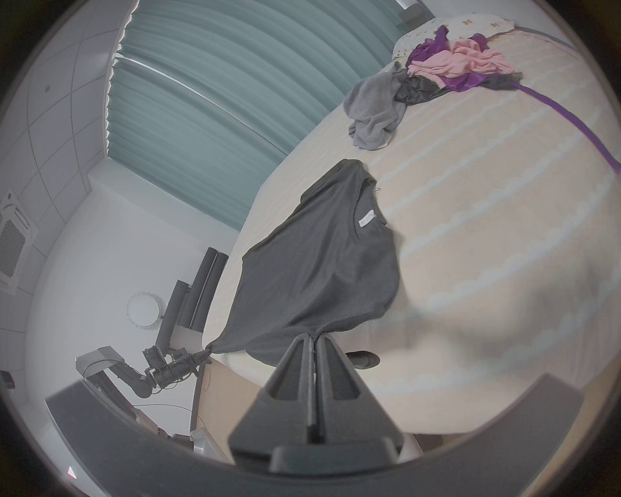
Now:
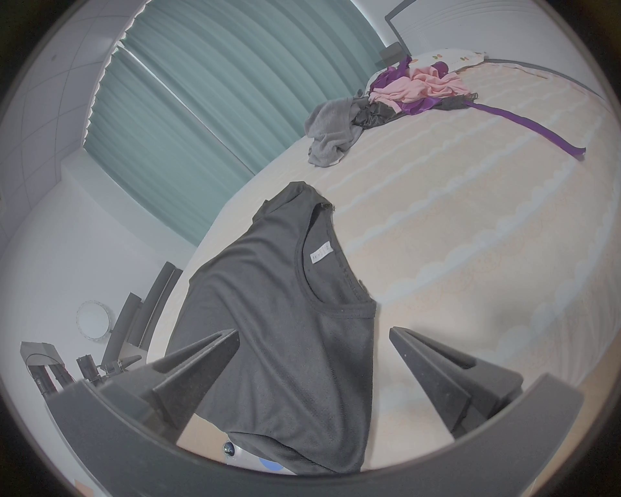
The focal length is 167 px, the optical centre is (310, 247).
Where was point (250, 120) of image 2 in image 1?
[274, 100]
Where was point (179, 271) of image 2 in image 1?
[223, 255]
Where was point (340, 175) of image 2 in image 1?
[393, 161]
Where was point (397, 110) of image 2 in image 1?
[441, 85]
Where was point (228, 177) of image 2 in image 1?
[260, 160]
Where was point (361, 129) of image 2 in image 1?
[404, 106]
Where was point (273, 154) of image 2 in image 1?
[303, 132]
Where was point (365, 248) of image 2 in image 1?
[432, 247]
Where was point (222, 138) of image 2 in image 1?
[248, 122]
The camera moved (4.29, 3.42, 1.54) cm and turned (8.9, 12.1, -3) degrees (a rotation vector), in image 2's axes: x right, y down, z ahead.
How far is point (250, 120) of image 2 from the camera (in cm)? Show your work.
In image 1: (274, 100)
Lens distortion: too large to triangulate
Depth by eye ≈ 123.6 cm
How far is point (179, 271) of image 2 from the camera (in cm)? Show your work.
In image 1: (223, 255)
Lens distortion: too large to triangulate
Depth by eye ≈ 199.5 cm
